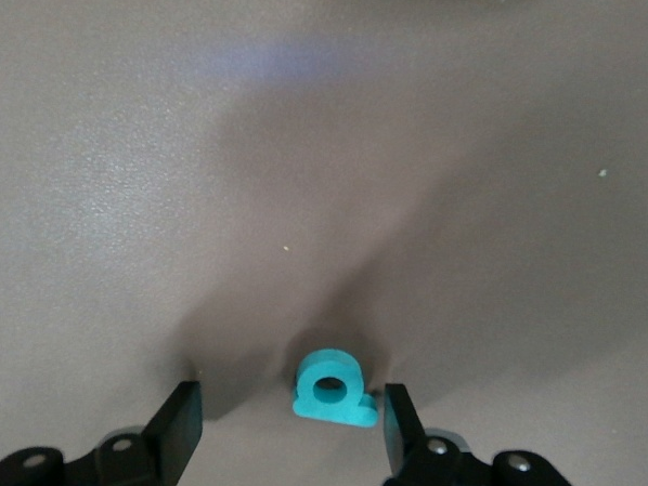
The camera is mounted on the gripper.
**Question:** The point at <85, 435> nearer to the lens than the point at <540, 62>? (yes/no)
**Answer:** No.

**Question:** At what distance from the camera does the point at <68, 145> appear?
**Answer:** Approximately 13.1 centimeters.

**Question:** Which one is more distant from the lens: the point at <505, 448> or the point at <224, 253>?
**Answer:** The point at <505, 448>.

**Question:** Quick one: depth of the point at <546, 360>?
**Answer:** Approximately 15.5 centimeters.

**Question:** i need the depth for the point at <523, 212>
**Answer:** Approximately 14.1 centimeters.

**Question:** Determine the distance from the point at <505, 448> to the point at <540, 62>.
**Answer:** Approximately 14.2 centimeters.

